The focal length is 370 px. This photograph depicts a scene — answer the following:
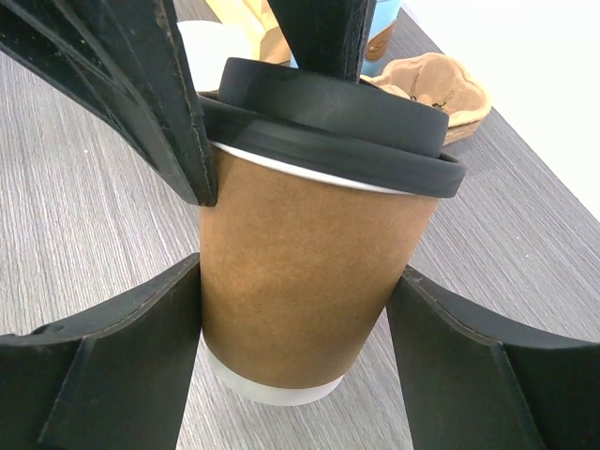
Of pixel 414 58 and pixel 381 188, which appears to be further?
pixel 414 58

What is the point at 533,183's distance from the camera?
42.3 cm

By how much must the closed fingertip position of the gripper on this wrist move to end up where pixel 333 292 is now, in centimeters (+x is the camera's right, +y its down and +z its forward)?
(1.2, 0.1, -4.7)

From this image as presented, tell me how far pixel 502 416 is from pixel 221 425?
0.822ft

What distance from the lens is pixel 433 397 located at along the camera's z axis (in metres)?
0.093

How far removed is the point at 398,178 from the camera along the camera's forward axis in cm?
8.4

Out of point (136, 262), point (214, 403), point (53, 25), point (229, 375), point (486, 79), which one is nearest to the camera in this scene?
point (53, 25)

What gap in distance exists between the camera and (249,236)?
0.097m

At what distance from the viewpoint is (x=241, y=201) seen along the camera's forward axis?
0.309ft

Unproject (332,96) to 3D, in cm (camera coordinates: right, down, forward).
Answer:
(0.7, -3.0, 8.4)

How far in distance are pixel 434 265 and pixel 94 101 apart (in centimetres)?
32.8

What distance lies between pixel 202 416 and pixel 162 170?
238 millimetres

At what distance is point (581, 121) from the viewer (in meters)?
0.428

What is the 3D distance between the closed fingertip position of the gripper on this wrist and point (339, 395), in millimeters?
183

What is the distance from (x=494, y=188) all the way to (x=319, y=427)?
31.3 centimetres

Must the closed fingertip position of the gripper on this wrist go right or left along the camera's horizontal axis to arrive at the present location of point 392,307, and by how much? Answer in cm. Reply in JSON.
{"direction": "right", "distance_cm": 3.6}

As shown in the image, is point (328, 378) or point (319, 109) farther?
point (328, 378)

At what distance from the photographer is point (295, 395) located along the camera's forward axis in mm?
126

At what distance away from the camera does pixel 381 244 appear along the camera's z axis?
0.318ft

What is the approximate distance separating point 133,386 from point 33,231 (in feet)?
1.029

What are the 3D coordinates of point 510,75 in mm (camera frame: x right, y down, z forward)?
(282, -201, 489)

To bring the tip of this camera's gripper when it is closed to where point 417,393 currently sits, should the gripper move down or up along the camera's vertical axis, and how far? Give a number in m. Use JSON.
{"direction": "down", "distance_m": 0.031}

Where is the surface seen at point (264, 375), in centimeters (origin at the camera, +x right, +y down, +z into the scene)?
(-1.2, 4.9, 12.0)

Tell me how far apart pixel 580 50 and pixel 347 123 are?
47.5 cm

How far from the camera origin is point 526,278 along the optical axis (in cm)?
35.9

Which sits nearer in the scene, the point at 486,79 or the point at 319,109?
the point at 319,109

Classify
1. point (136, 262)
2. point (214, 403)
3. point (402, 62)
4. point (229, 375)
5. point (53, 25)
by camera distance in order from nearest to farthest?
1. point (53, 25)
2. point (229, 375)
3. point (214, 403)
4. point (136, 262)
5. point (402, 62)
